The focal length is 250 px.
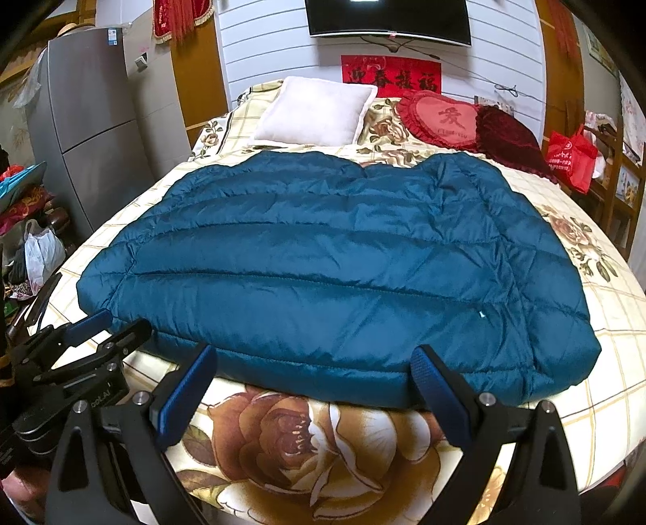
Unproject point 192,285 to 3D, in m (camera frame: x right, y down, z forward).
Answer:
(-0.094, 0.007, 0.178)

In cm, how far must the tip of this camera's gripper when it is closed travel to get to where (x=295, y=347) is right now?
1.6

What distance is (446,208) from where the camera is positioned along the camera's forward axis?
20.8 centimetres

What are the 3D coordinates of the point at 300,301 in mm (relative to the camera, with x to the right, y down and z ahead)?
(-7, 16, 152)

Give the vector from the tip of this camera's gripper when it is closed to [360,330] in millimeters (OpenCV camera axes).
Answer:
(27, -5, 9)

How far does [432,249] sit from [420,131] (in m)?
1.037

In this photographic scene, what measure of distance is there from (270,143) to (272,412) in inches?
34.78

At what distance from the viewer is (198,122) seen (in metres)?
1.162

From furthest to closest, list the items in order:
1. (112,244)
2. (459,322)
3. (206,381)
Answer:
(112,244), (459,322), (206,381)

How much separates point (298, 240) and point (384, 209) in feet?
0.267

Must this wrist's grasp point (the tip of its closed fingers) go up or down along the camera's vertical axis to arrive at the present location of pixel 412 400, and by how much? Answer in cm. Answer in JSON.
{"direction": "down", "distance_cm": 4.3}

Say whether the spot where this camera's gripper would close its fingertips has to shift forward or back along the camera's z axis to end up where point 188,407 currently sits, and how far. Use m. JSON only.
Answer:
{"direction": "back", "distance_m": 0.053}

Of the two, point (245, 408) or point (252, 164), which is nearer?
point (245, 408)

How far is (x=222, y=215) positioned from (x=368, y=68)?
118.4cm

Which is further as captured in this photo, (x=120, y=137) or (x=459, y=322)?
(x=120, y=137)

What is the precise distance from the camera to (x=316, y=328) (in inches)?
5.60

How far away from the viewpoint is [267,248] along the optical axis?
18.0cm

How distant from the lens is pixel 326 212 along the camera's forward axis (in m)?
0.202

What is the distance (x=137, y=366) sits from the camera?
200 mm

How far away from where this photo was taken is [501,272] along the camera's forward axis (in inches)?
6.14

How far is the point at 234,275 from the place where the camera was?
17.6cm

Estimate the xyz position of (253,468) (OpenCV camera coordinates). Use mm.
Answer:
(-42, 137, 134)

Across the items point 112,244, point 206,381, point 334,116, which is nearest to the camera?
point 206,381

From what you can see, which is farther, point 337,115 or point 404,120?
point 404,120

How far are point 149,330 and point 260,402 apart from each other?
105 mm

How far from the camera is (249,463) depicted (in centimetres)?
13.7

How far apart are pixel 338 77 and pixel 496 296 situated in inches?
49.19
